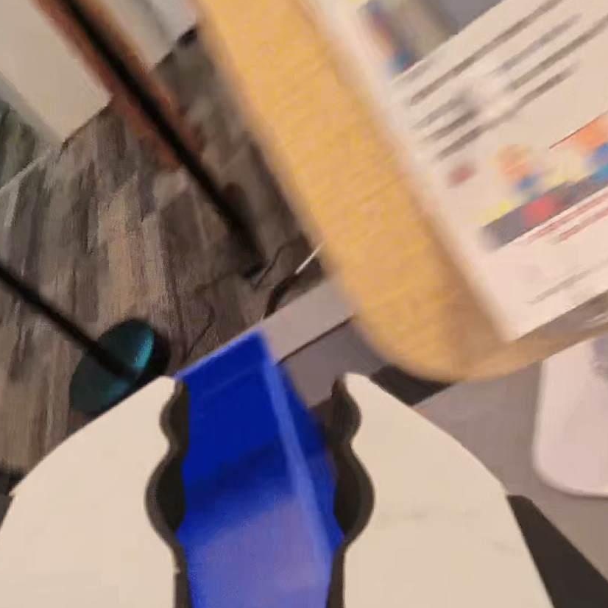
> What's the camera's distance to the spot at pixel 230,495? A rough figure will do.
47 cm.
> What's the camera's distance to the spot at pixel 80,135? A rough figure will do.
385 cm.
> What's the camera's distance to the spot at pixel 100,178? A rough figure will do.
325 cm.
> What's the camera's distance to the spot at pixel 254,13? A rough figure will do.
26 cm.
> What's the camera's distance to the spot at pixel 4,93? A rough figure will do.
371 cm.
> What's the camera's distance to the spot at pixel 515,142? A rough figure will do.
24 cm.
